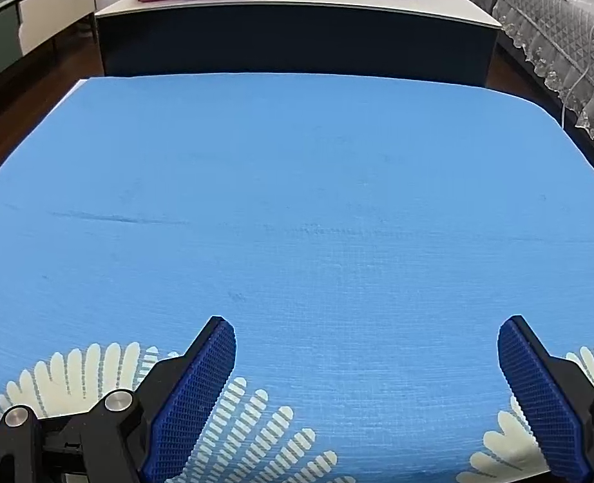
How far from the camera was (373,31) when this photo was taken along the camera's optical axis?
0.46 meters

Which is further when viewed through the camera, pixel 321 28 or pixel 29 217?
pixel 321 28

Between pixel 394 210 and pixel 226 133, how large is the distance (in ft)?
0.63

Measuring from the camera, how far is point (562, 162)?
36.5 centimetres

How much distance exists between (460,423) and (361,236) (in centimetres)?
15.4

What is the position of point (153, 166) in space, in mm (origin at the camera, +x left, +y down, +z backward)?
(140, -69, -358)

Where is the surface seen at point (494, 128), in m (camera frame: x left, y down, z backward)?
(-0.229, -0.133, -0.410)

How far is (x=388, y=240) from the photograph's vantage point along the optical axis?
0.29 m

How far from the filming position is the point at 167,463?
0.07 meters

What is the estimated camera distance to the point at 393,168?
0.35 m

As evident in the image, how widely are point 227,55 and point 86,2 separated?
1576mm

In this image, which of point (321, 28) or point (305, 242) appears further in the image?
point (321, 28)

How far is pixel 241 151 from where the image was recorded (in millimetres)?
372

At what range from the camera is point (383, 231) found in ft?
0.98

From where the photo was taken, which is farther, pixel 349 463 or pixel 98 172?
pixel 98 172

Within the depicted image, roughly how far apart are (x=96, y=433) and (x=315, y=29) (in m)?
0.51

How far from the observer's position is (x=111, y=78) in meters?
0.50

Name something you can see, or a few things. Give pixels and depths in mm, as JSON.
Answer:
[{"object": "blue-clothed worktop", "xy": [315, 207], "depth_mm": 317}]
